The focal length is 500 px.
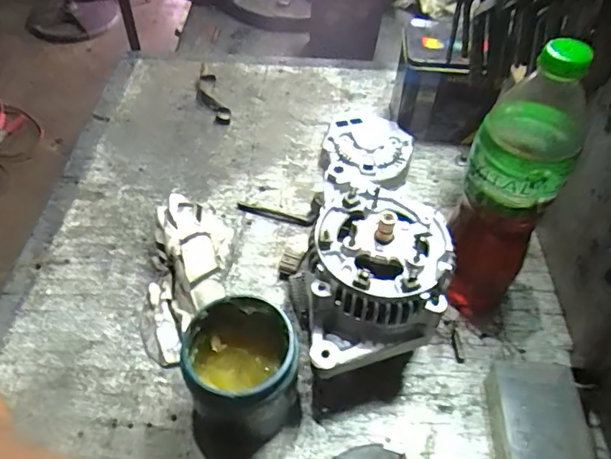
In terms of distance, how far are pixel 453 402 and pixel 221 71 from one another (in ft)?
1.85

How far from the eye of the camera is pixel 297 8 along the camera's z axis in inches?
33.92

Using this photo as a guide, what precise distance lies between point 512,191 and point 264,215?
0.960ft

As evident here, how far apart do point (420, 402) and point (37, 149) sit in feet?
5.91

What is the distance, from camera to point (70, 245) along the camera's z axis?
0.56 metres

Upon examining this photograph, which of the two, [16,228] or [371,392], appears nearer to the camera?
[371,392]

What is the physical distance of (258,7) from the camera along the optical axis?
88.8 cm

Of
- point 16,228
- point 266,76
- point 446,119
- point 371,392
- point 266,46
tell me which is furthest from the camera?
point 16,228

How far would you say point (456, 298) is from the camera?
0.52 metres

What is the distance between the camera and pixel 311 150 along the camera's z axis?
0.67 metres

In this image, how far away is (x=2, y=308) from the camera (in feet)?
1.67

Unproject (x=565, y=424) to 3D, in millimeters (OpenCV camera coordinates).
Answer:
(222, 167, 431)

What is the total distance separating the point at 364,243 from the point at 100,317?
28.2cm

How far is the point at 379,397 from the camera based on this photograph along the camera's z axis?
0.46m

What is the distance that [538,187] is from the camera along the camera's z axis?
385 millimetres

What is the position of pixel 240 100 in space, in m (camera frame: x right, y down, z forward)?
(-0.095, -0.188, 0.734)

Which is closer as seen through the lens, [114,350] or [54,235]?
[114,350]

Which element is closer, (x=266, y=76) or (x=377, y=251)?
(x=377, y=251)

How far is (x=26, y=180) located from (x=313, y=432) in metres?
1.73

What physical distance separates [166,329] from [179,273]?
5.5 cm

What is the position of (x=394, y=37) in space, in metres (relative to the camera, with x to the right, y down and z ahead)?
(0.166, -0.357, 0.935)

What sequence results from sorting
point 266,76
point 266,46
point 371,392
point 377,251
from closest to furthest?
point 377,251, point 371,392, point 266,76, point 266,46

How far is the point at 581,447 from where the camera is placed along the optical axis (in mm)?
422
